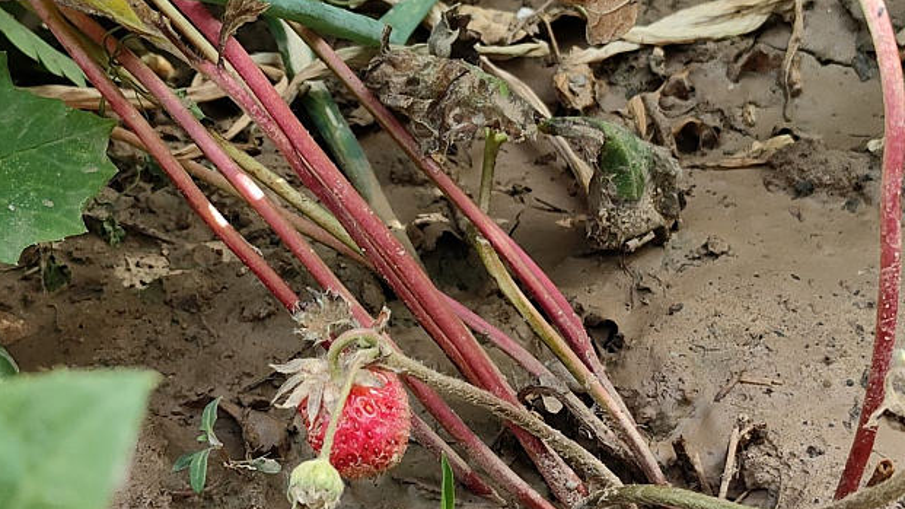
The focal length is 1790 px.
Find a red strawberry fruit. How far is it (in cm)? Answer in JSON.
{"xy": [365, 426], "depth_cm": 28.1}
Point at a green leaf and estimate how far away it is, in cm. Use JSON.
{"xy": [2, 158], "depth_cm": 32.5}
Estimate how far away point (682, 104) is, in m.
0.396
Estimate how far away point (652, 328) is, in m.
0.345
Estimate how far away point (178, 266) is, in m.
0.373
